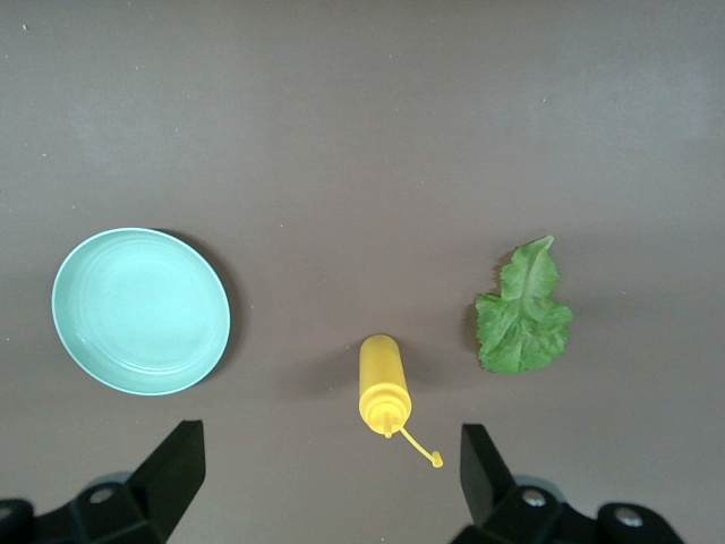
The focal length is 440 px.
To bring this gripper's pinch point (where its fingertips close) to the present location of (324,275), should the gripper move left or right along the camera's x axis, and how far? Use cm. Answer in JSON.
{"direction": "left", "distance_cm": 3.6}

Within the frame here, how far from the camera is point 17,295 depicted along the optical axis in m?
0.510

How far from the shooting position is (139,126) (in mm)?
469

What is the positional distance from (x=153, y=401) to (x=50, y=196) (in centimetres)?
26.7

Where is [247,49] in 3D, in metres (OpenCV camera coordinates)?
(-0.122, -0.234, 0.454)

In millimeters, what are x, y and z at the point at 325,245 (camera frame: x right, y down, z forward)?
(-45, -33, 501)

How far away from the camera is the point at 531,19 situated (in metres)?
0.452

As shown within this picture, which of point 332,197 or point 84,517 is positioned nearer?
point 84,517

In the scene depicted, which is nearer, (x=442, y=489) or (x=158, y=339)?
(x=158, y=339)

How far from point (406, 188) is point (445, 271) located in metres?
0.106

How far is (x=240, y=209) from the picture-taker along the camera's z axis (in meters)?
0.491

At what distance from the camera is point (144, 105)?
0.465m

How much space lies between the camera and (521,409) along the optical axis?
0.552 m

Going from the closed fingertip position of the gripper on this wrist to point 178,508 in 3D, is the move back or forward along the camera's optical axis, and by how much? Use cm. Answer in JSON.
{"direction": "back", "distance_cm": 3.4}

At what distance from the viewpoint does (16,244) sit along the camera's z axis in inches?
19.55

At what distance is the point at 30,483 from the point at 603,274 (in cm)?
76.9

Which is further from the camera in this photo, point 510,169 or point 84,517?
point 510,169

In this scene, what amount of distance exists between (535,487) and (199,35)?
19.78 inches

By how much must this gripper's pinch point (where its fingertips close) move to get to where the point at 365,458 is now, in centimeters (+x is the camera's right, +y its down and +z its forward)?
(1.1, 17.9, 40.1)

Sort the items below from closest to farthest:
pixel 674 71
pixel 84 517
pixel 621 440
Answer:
pixel 84 517 < pixel 674 71 < pixel 621 440

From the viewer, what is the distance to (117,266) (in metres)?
0.497

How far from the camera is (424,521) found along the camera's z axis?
58.8 cm

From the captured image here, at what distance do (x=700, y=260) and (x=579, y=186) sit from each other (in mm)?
176

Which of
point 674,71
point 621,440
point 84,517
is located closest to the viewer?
point 84,517

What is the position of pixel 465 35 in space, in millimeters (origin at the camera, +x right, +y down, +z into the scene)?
(104, -249, 454)

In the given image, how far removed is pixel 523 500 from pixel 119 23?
54.7 centimetres

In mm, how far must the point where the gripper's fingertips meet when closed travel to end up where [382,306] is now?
357
